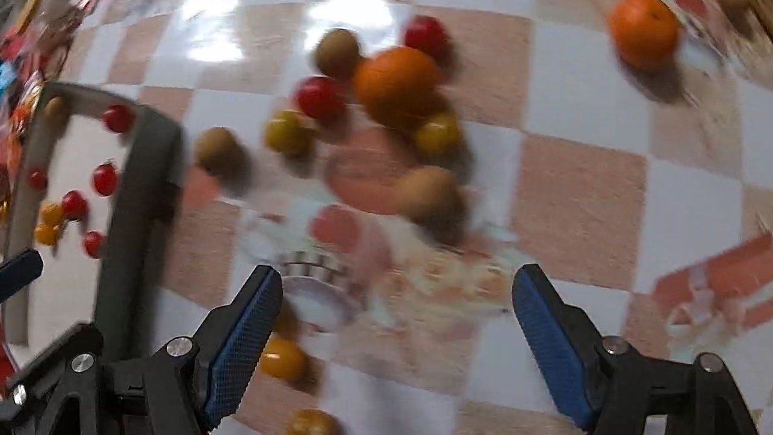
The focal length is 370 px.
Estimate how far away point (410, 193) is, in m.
0.151
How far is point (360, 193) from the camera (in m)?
0.174
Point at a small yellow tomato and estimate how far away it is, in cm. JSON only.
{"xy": [440, 135], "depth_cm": 15.2}
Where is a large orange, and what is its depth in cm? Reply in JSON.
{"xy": [644, 26], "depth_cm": 13.1}
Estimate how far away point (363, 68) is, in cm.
15.2
